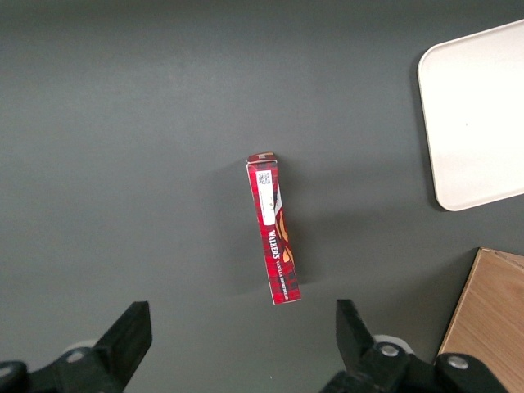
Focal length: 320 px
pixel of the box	(275,241)
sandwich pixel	not in this picture
